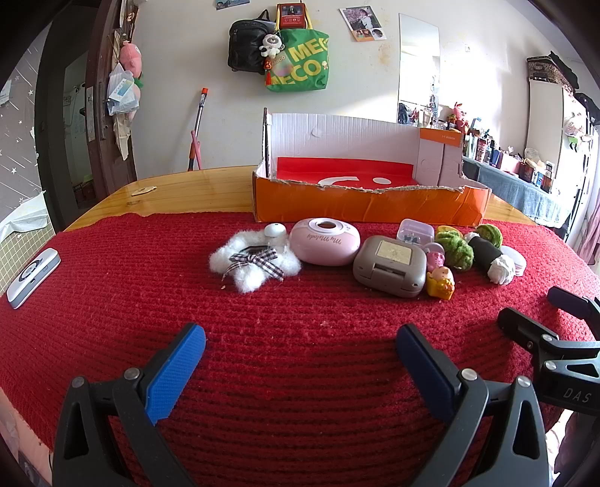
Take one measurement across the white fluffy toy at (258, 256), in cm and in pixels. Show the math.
Actual size ≈ 5.3 cm
Opposite edges: (216, 272), (289, 245)
Apparent size = √((289 - 216)² + (272 - 245)²) = 78 px
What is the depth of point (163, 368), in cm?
6.6
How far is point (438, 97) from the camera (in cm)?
118.0
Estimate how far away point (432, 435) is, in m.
0.07
